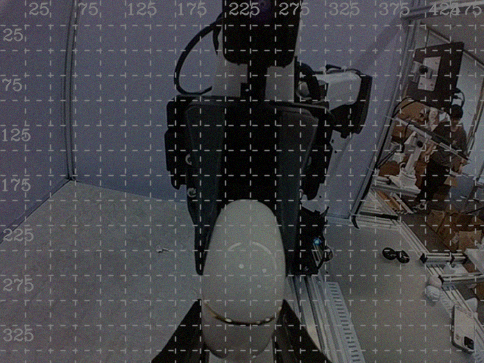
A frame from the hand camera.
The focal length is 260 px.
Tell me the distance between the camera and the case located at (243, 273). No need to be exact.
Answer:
around 6 centimetres
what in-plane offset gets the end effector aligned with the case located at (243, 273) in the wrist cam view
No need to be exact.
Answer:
0 centimetres to the right / 4 centimetres up
